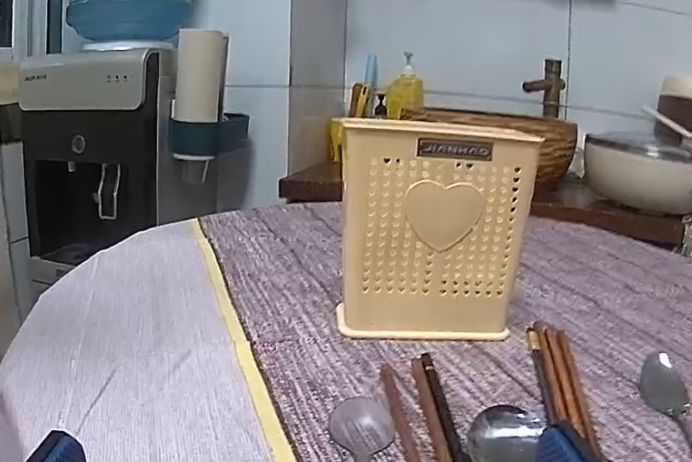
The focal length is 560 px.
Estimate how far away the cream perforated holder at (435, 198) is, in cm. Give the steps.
Physical size ≈ 13.1 cm
Edge pixels: (342, 227), (522, 235)
Size in pixels = sqrt((522 - 342)^2 + (235 - 227)^2) = 180 px
Depth = focal length * physical size / size in pixels = 560 * 13.1 / 180 = 40.8 cm
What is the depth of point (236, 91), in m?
1.123
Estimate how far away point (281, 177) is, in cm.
115.2
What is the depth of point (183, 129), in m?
0.945
